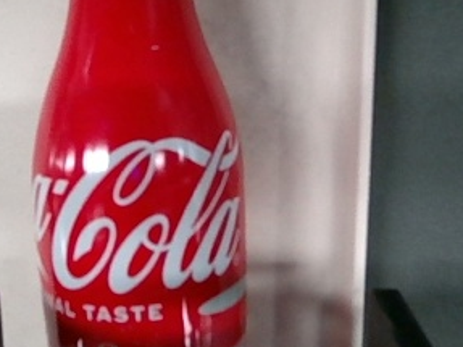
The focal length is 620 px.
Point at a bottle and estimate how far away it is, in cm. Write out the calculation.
Pixel: (139, 215)
Edges: (35, 158), (241, 149)
Size in pixels = sqrt((241 - 35)^2 + (158 - 149)^2) = 206 px
Physical size ≈ 4.8 cm
Distance from the camera = focal length * physical size / size in pixels = 620 * 4.8 / 206 = 14.4 cm
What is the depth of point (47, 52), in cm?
18.7
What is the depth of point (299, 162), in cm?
18.0
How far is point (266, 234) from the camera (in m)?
0.18
